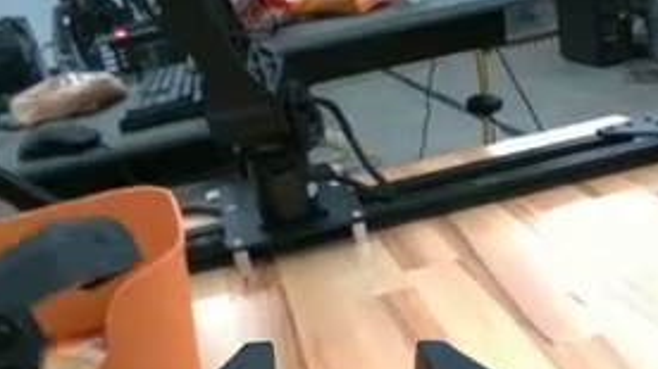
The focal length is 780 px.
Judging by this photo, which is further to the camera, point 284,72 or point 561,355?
point 284,72

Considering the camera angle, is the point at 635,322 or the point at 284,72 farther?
the point at 284,72

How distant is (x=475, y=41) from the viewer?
3.362 ft

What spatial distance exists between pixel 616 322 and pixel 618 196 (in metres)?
0.21

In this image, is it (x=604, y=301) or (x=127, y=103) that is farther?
(x=127, y=103)

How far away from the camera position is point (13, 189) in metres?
0.61

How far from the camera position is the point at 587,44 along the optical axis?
470.0cm

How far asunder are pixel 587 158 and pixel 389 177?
0.18m

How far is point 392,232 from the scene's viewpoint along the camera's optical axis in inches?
26.72

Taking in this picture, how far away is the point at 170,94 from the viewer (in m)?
1.06

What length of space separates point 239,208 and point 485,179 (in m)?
0.23

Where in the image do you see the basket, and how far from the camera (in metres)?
[115, 336], 0.371 metres

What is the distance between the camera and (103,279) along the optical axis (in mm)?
266

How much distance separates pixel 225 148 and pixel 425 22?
41.9 centimetres

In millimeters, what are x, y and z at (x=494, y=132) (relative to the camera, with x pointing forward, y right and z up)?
(1344, 280, 87)

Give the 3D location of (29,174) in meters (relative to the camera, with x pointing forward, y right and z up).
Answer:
(0.873, -0.348, 0.011)

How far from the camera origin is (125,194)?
0.50m

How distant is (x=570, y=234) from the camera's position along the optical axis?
0.61 metres
